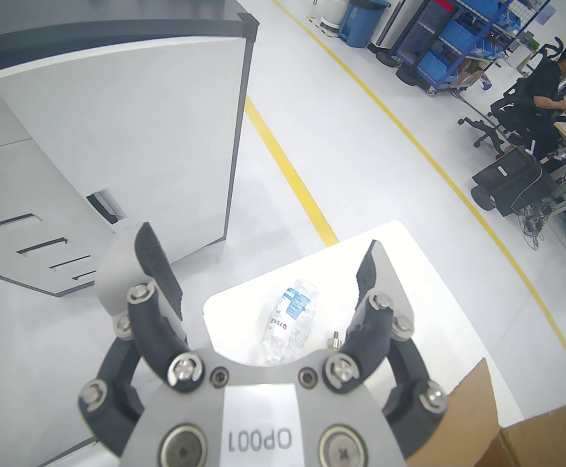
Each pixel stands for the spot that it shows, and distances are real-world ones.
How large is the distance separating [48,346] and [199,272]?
0.64 meters

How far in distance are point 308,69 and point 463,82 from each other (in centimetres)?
245.5

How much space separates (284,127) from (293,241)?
96.0 centimetres

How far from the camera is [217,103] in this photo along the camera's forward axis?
40.0 centimetres

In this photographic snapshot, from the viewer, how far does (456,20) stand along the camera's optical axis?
2.13 m

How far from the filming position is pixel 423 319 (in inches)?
19.24

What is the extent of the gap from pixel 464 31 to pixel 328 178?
262.1 centimetres

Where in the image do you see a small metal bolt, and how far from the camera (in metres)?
(334,339), 0.407 metres

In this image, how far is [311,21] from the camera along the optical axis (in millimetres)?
2761

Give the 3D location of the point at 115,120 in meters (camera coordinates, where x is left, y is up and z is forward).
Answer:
(0.244, 0.174, 0.323)

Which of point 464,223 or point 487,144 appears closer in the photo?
point 464,223

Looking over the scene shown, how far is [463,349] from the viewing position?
0.48 m

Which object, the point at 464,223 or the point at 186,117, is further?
the point at 464,223

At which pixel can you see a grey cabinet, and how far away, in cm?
(132, 146), 37.8 cm

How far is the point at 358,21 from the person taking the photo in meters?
2.47

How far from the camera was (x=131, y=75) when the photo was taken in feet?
0.92

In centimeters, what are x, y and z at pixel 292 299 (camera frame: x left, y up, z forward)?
(-4.2, -12.5, 38.3)

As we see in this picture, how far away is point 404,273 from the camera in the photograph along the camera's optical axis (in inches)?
21.06

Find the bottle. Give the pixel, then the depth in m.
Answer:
[289, 320], 0.368 m

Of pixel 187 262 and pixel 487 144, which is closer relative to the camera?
pixel 187 262
